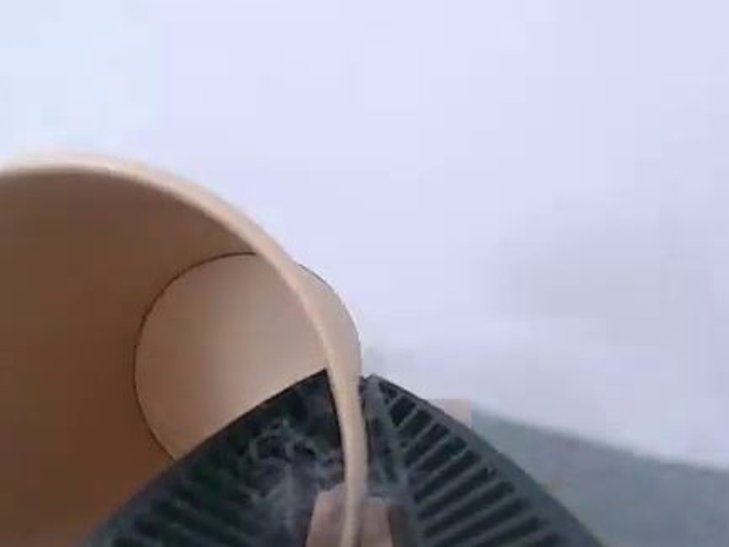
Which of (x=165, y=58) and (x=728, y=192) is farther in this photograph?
(x=165, y=58)

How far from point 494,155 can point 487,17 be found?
61 mm

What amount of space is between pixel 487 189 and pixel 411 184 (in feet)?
0.117

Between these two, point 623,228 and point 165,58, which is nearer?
point 623,228

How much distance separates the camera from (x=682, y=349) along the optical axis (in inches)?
12.91

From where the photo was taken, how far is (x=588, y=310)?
1.109 ft

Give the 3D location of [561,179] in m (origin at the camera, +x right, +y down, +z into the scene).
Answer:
(0.088, -0.042, 0.333)

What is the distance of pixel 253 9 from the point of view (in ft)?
1.187

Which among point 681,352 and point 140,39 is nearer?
point 681,352

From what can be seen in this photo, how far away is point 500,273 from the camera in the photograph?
1.139 feet

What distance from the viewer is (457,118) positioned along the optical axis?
343 mm

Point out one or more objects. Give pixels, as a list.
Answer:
- paper cup (73,372)

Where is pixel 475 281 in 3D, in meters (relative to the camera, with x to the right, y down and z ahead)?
(0.052, 0.004, 0.351)

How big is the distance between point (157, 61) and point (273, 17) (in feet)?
0.214

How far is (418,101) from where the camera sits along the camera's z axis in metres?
0.347

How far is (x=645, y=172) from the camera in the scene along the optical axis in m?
0.322

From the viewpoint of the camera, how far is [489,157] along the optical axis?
0.341m

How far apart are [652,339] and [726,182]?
0.075 m
